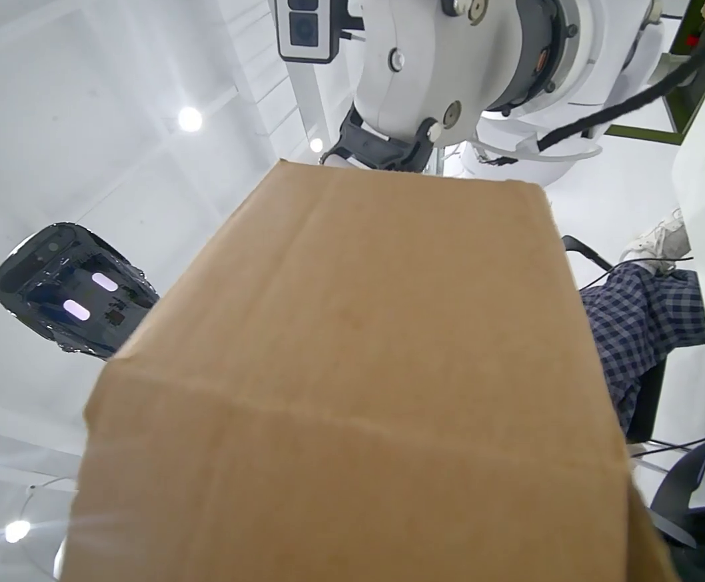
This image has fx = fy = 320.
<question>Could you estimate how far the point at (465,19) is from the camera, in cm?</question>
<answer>roughly 9.5 centimetres</answer>
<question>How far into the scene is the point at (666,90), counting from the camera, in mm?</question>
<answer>roughly 106 millimetres</answer>
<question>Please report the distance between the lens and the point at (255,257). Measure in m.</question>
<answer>roughly 0.076 metres</answer>
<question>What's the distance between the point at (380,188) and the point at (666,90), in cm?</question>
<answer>roughly 12.9 centimetres</answer>
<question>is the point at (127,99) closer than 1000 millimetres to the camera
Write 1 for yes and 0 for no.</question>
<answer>0</answer>
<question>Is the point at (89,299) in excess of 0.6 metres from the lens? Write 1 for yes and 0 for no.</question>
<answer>0</answer>
